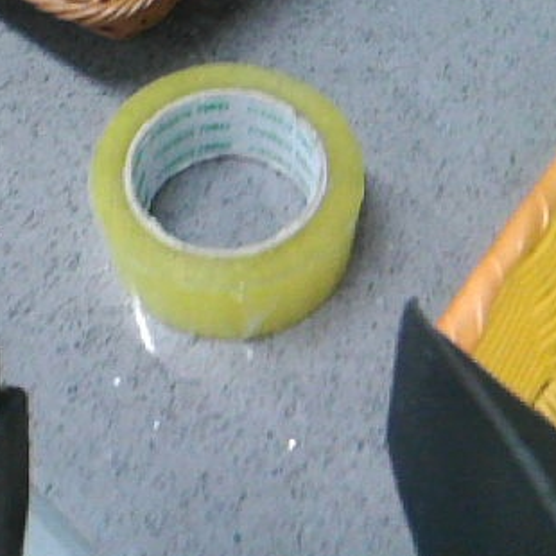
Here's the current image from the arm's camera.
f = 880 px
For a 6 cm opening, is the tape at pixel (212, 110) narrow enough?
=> No
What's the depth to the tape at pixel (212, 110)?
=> 38.3 cm
